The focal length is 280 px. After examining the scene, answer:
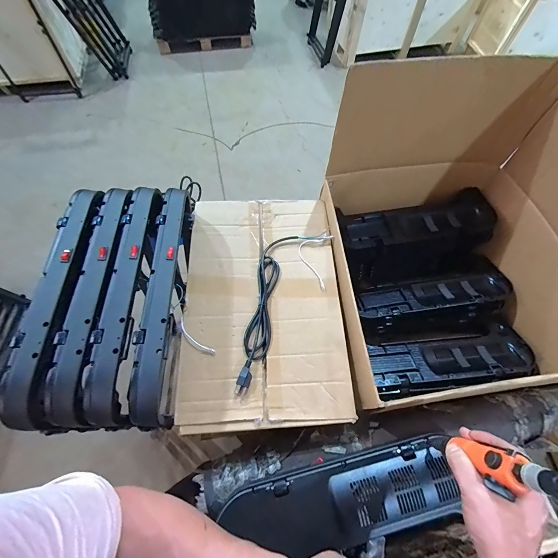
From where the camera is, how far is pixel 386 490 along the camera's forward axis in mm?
473

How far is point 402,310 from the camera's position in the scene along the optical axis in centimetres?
74.2

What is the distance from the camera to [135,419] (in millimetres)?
443

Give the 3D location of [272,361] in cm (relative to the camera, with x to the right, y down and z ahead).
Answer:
(-1.4, 17.0, 57.8)

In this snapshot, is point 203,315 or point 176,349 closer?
point 176,349

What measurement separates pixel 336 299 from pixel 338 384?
7.10 inches

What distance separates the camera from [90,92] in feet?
6.950

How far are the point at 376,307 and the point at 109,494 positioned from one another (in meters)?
0.650

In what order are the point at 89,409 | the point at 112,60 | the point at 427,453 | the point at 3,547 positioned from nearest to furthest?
the point at 3,547, the point at 89,409, the point at 427,453, the point at 112,60

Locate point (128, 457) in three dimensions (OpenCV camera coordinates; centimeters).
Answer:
(-66.3, 79.0, 123.6)

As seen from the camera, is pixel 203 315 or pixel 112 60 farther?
pixel 112 60

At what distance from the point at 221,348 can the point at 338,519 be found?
0.352 metres

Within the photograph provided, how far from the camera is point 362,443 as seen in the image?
0.548 m

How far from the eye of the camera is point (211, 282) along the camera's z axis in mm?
645

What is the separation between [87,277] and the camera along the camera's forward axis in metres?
0.506

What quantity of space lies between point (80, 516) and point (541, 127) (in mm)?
1071

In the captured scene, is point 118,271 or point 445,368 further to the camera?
point 445,368

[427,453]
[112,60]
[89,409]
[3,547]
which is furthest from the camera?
[112,60]

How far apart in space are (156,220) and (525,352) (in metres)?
0.936

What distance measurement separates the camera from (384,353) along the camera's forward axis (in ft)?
2.375

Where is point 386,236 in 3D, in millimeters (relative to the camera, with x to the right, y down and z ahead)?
(304, -119, 789)

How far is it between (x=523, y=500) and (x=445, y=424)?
252 mm

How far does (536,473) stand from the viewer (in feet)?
0.937
